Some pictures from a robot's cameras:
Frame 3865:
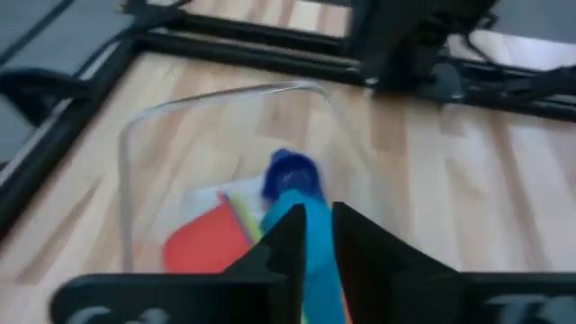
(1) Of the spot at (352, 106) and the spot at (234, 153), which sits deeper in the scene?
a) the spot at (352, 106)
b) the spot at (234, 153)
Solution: a) the spot at (352, 106)
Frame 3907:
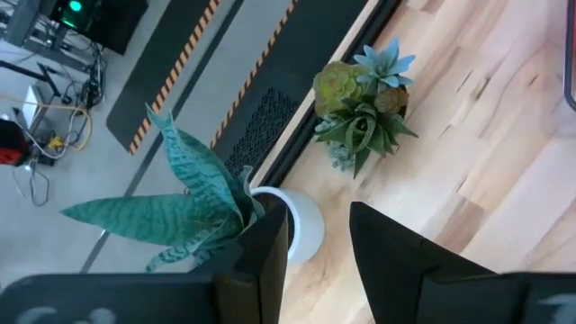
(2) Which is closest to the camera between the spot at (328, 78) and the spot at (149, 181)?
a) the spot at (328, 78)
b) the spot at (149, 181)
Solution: a) the spot at (328, 78)
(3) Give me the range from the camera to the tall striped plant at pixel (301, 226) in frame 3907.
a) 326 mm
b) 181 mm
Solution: a) 326 mm
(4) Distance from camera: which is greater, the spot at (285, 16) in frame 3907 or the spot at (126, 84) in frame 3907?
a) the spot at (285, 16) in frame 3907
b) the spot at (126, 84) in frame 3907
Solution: b) the spot at (126, 84) in frame 3907
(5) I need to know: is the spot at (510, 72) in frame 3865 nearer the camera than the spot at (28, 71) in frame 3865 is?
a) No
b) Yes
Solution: a) No
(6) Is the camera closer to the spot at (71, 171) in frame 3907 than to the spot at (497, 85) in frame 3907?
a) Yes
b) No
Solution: b) No
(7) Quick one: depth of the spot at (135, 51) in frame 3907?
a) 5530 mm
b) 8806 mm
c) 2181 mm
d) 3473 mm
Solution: c) 2181 mm
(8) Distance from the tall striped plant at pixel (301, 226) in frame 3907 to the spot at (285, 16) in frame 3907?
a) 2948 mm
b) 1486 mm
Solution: b) 1486 mm
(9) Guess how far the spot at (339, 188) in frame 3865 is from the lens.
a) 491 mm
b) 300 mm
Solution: b) 300 mm
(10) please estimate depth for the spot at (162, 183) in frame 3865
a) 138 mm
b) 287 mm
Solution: b) 287 mm
